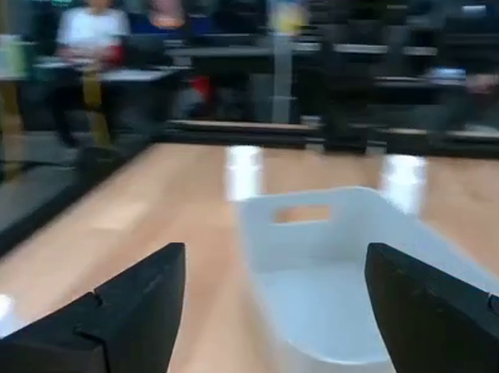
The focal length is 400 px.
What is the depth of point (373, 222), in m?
0.363
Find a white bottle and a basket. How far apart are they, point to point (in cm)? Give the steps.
White bottle: pixel (403, 186), depth ≈ 48.4 cm
Basket: pixel (304, 255), depth ≈ 39.0 cm
Difference in the image plane ≈ 15.3 cm
Depth difference = 48.4 - 39.0 = 9.4 cm
Total distance = √(difference in the image plane² + depth difference²) = √(15.3² + 9.4²) = 18.0 cm
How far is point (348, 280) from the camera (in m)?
0.380
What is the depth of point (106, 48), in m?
2.443
